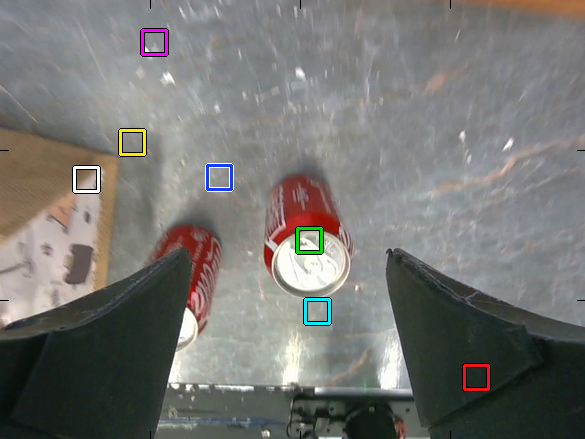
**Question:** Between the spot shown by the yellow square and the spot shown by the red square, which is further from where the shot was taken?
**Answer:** The spot shown by the yellow square is the more distant one.

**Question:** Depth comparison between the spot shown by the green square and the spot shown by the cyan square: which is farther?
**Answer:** The spot shown by the cyan square is farther.

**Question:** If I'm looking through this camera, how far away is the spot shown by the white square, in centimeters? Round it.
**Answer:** 30 cm.

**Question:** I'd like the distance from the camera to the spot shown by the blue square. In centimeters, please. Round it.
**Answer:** Approximately 34 cm.

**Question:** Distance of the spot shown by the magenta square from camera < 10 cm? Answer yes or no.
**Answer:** no

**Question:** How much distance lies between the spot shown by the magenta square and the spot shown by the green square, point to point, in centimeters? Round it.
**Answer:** Somewhere around 20 cm.

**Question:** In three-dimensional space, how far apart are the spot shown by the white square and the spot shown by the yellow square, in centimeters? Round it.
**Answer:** roughly 5 cm

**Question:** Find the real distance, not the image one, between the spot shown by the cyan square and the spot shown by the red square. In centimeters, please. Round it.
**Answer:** Best guess: 33 cm.

